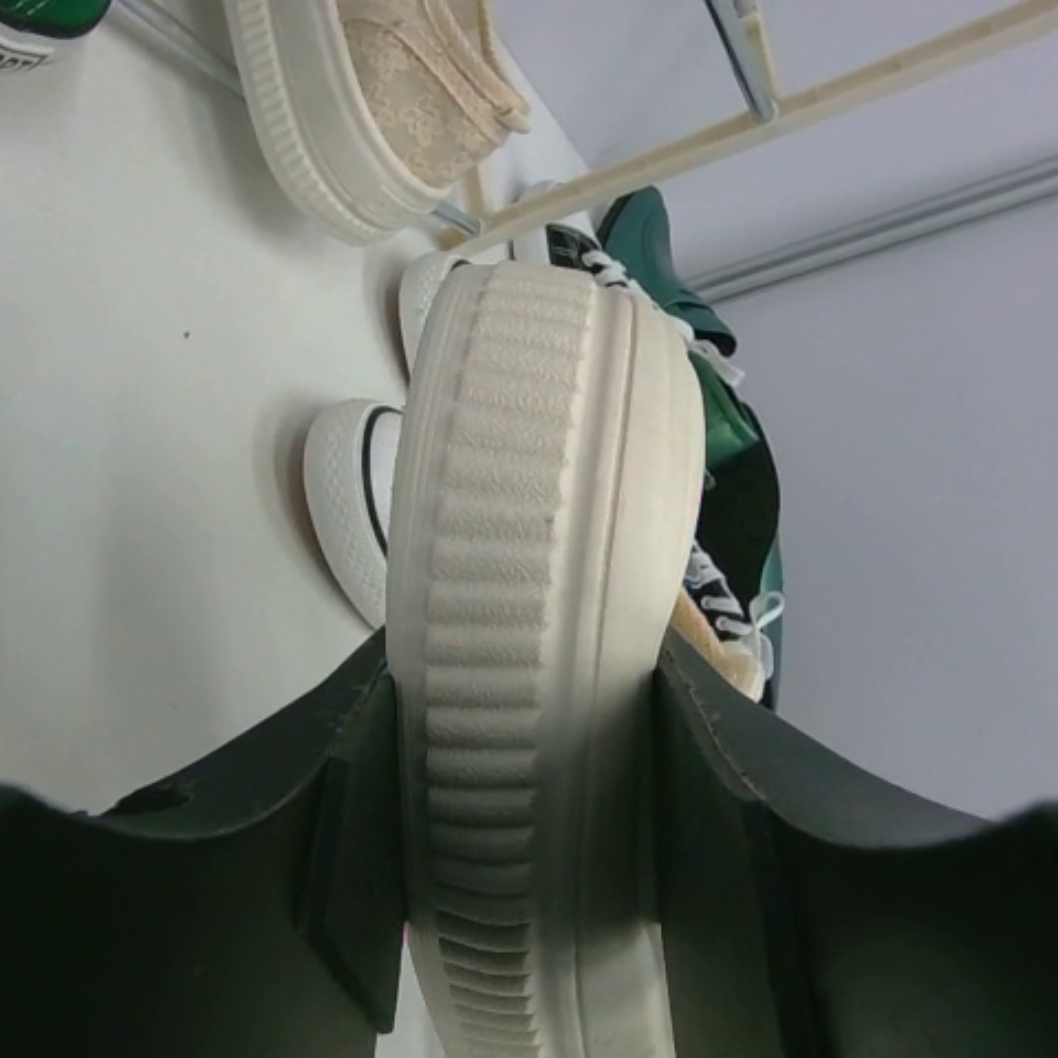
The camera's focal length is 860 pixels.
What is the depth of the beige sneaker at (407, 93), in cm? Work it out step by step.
Physical span ≈ 9.1 cm
Edge pixels: (258, 131), (501, 70)
Apparent span = √((501 - 258)² + (131 - 70)²) = 251 px
Distance = focal length × physical span / apparent span = 860 × 9.1 / 251 = 31.2 cm
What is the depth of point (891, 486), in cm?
86.0
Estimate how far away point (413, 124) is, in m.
0.307
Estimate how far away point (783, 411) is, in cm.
92.8
